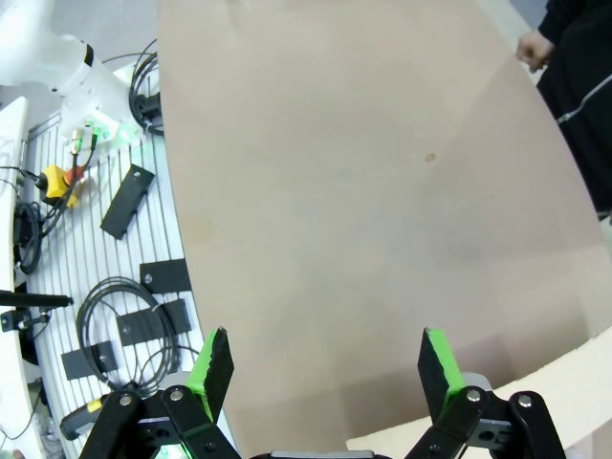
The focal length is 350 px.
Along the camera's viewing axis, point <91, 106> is 22.8 inches out.
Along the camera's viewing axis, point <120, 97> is 24.9 inches out.
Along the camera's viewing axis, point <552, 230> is 15.7 inches out.
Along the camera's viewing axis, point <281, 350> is 16.4 inches out.
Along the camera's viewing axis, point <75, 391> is 22.8 inches out.
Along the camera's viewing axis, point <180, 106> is 19.9 inches out.
